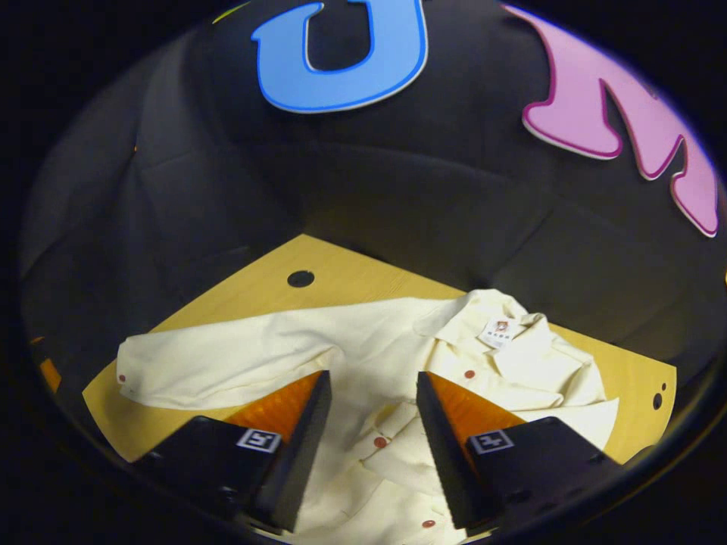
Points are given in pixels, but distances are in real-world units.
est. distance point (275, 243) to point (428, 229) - 0.37 meters
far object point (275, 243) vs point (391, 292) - Point (275, 243)
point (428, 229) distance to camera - 0.37 meters
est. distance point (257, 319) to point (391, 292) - 0.24 meters
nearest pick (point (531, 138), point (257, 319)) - Point (531, 138)
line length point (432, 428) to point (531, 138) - 0.31 meters
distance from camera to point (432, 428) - 0.09 meters
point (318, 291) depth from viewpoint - 0.44 meters
